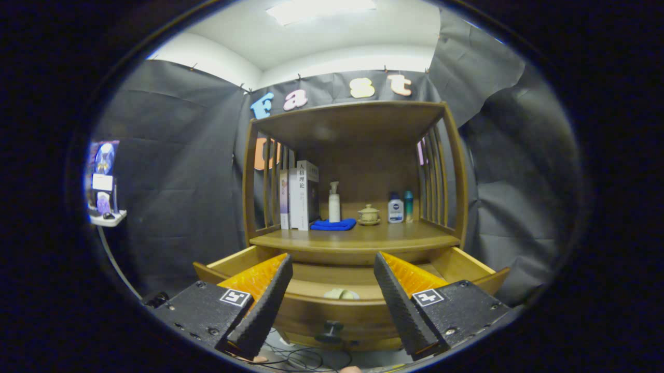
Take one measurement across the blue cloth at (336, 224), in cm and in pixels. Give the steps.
Real span ~ 15.0 cm
Edges: (311, 226), (354, 223)
Apparent span = sqrt((354 - 311)**2 + (226 - 223)**2) = 43 px
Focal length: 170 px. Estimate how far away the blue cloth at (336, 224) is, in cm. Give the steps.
Depth = focal length * real span / apparent span = 170 * 15.0 / 43 = 59.3 cm
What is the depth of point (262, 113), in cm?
117.8
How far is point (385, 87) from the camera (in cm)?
111.8
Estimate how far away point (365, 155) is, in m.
0.679
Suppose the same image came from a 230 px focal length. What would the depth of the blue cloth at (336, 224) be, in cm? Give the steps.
Depth = focal length * real span / apparent span = 230 * 15.0 / 43 = 80.2 cm
